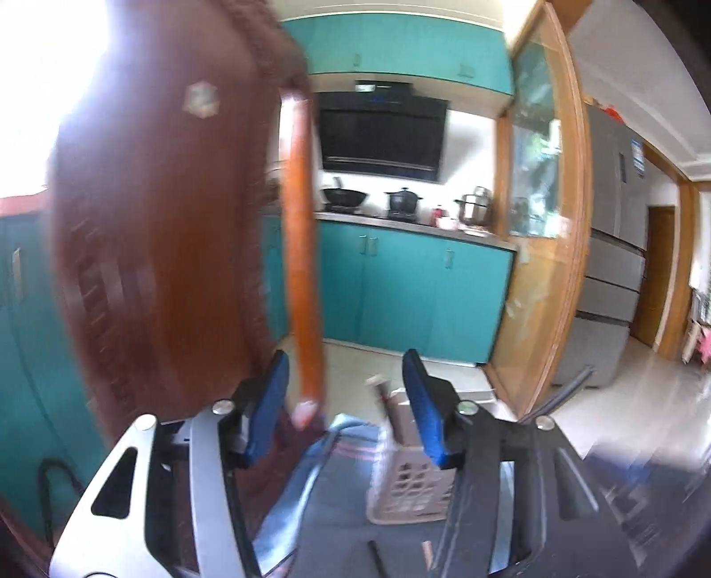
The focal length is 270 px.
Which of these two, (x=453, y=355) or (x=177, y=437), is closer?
(x=177, y=437)

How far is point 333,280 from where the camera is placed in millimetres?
1565

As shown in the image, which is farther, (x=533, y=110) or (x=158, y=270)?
(x=533, y=110)

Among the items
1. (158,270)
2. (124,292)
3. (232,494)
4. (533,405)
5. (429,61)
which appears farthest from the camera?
(429,61)

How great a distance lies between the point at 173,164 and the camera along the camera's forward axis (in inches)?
4.75

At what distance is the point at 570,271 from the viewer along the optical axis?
77.4 cm

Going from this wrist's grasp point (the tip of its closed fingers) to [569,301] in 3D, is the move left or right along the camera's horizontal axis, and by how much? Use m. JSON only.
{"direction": "right", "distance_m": 0.864}

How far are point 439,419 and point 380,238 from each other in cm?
144.0

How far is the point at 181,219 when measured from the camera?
0.133m

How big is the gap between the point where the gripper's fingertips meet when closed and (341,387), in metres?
1.186

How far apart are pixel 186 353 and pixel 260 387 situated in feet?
0.272

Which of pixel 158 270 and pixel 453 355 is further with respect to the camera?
pixel 453 355

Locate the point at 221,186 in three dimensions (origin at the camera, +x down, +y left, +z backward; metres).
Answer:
(-0.067, 0.082, -0.162)

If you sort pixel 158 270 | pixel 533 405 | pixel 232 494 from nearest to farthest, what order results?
pixel 232 494 < pixel 158 270 < pixel 533 405

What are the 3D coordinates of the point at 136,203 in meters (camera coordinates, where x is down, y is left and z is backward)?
(-0.041, 0.103, -0.102)

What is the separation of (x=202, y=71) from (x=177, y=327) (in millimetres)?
168

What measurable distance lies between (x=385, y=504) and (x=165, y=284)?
270mm

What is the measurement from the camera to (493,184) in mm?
1723

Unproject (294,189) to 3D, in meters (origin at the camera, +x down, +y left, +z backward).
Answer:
(-0.104, 0.052, -0.275)

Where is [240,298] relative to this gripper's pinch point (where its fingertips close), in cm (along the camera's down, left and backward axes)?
(-2.6, 7.5, -5.8)

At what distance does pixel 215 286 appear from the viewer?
0.166m

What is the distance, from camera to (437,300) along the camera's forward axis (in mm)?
1479

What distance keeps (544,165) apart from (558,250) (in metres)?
0.491

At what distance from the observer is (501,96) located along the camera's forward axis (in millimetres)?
1255

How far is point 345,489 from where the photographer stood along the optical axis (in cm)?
27.5

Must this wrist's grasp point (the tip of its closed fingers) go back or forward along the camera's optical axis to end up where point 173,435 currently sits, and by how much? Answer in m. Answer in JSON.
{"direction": "back", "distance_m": 0.068}

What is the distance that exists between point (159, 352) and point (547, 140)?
5.225 feet
